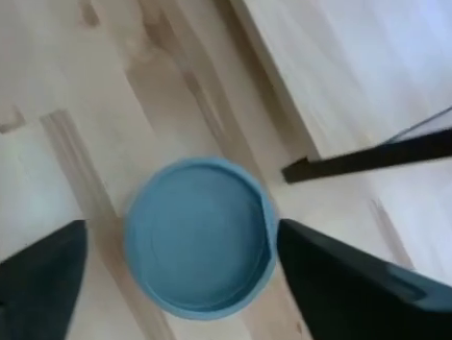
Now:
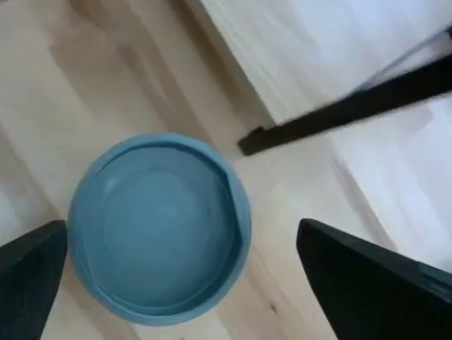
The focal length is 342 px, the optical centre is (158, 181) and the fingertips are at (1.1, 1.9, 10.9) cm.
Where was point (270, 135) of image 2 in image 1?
[314, 167]
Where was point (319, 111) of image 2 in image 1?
[361, 152]
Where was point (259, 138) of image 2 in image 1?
[301, 169]
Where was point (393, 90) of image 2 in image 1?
[431, 142]
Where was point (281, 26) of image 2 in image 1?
[332, 66]
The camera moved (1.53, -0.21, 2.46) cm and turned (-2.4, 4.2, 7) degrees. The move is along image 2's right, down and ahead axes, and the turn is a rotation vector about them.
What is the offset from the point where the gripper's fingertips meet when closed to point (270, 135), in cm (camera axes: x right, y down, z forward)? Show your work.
Same point in image 1: (314, 167)
Lens distortion: small
With the camera's turn undone = (314, 167) rotated by (2.4, -4.2, -7) degrees = (282, 136)
Disparity in x = 282 - 270 = 12 px
Pixels from centre = 282 - 158 = 124 px
Depth = (focal length * move right - pixels from centre * move ahead) / disparity = (342 * 1.53 - 124 * 2.46) / 12 = (523.26 - 305.04) / 12 = 218.22 / 12 = 18.2 cm
Right of the camera = (x - centre x) * depth / focal length = (270 - 158) * 18.2 / 342 = 6.0 cm
Down from the camera = (y - centre y) * depth / focal length = (135 - 181) * 18.2 / 342 = -2.4 cm
From the fingertips = (right, down, depth) - fingertips = (6.0, -2.4, 18.2) - (1.1, 1.9, 10.9) = (4.9, -4.3, 7.3) cm
Between the fingers? no
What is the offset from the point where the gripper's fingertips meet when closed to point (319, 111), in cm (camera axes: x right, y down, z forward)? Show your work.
Same point in image 1: (361, 152)
Lens distortion: small
With the camera's turn undone = (361, 152) rotated by (2.4, -4.2, -7) degrees = (324, 117)
Disparity in y = 117 - 111 = 6 px, too small to triangulate
Depth ~ 13.8 cm
Right of the camera = (x - centre x) * depth / focal length = (319 - 158) * 13.8 / 342 = 6.5 cm
Down from the camera = (y - centre y) * depth / focal length = (111 - 181) * 13.8 / 342 = -2.8 cm
From the fingertips = (right, down, depth) - fingertips = (6.5, -2.8, 13.8) - (1.1, 1.9, 10.9) = (5.4, -4.7, 2.9) cm
Between the fingers? no
